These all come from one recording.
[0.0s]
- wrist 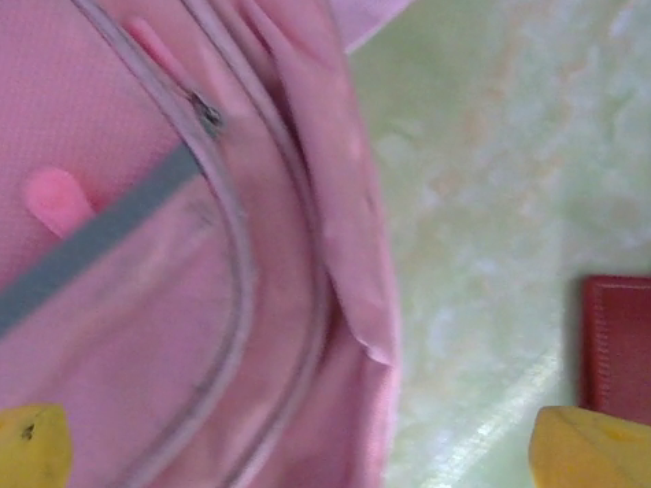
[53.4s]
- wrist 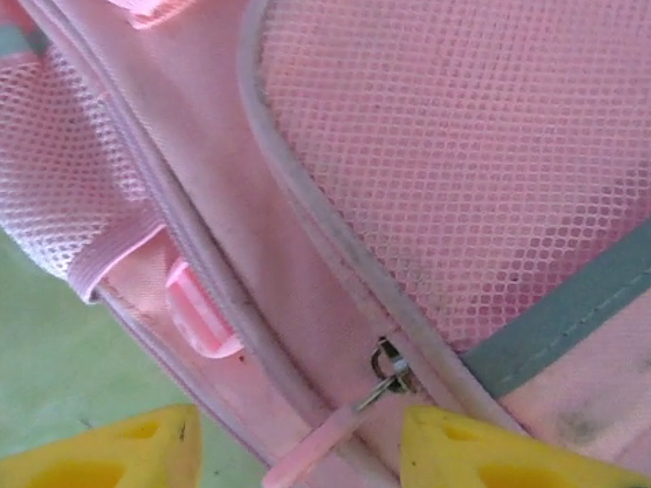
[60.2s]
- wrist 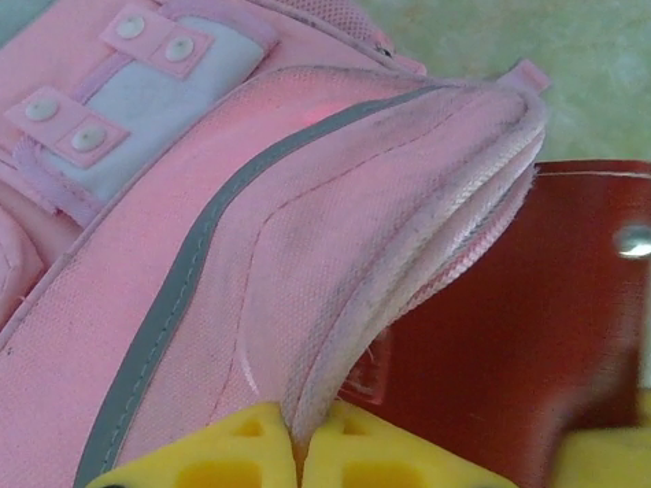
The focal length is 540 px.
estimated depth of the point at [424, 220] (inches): 4
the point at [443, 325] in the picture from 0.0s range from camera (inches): 9
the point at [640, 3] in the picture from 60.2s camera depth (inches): 17
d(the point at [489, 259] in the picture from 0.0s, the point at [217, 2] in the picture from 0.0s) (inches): 6
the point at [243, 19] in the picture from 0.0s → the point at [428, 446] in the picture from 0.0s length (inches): 7
